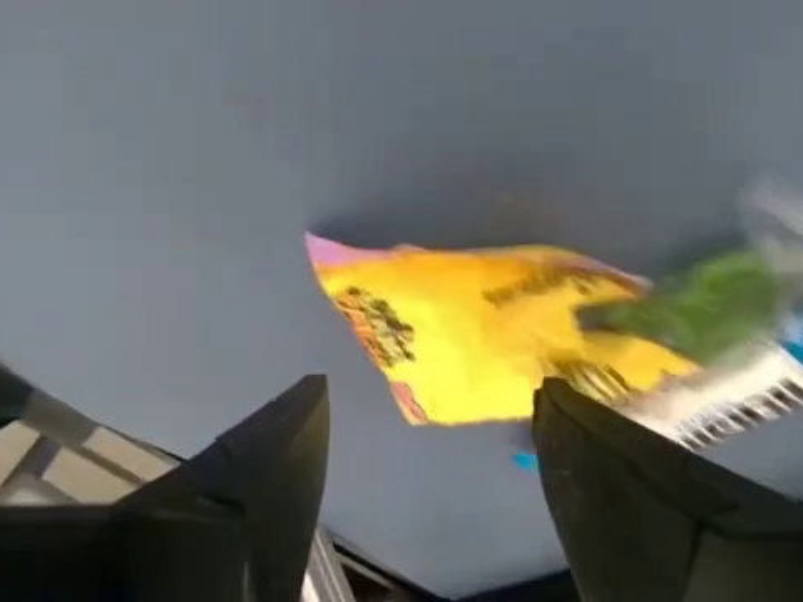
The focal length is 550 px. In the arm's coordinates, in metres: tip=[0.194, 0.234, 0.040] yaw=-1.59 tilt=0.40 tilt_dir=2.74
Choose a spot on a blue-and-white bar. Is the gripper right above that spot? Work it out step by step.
Blue-and-white bar: pixel (760, 393)
Going straight down, the gripper lands at: (452, 289)
Offset right in the image ≈ 0.074 m
Offset up in the image ≈ -0.013 m
Image right, in the arm's axes = (cos(yaw), sin(yaw)) = (cos(-1.59), sin(-1.59)) = (-0.019, -1.000)
Image up, in the arm's axes = (-sin(yaw), cos(yaw)) = (1.000, -0.019)
Move = offset right · image right + offset up · image up = 0.074 · (-0.019, -1.000) + (-0.013) · (1.000, -0.019) = (-0.014, -0.074) m
Target = tip + move = (0.194, 0.234) + (-0.014, -0.074) = (0.180, 0.160) m
Length of the move = √((-0.014)² + (-0.074)²) = 0.075 m
Lined up (within 0.02 m)? 0.075 ≥ 0.02, so no
